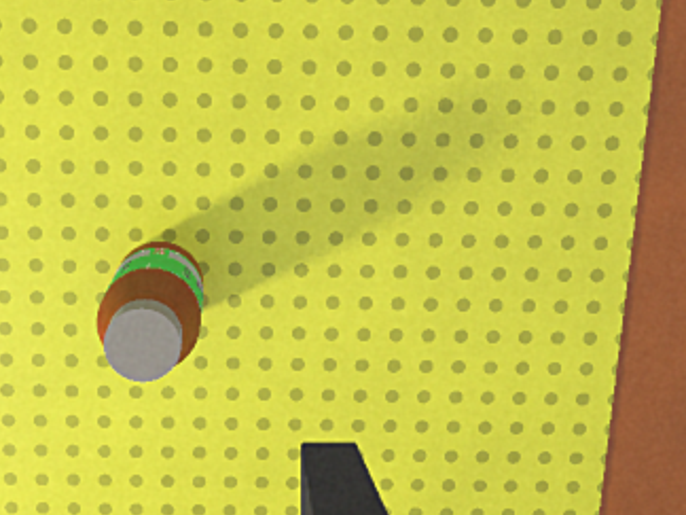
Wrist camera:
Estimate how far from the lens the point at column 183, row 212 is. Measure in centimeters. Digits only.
39.2
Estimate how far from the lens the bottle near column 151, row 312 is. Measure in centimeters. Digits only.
30.7
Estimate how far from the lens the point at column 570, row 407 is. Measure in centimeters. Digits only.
44.5
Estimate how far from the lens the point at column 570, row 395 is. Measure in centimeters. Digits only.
44.3
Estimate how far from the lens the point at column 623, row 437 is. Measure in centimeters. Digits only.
45.6
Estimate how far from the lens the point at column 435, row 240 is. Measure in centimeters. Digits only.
41.3
